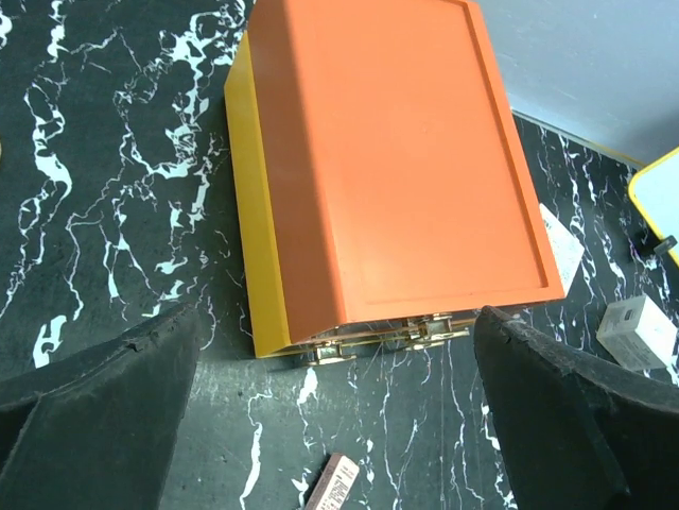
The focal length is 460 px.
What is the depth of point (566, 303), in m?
0.512
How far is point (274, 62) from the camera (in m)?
0.279
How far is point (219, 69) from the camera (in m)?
0.401
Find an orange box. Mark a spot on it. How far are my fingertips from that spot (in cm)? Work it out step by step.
Where the fingertips would meet: pixel (335, 314), depth ≈ 14.9 cm
Orange box: pixel (393, 231), depth ≈ 24.7 cm
Forward = object depth - fingertip depth = 24.7 - 14.9 = 9.8 cm
Right of the fingertips ≈ 2.9 cm
Down from the fingertips ≈ -3.3 cm
Distance = sqrt(forward^2 + right^2 + down^2) = sqrt(9.8^2 + 2.9^2 + (-3.3)^2) = 10.7 cm
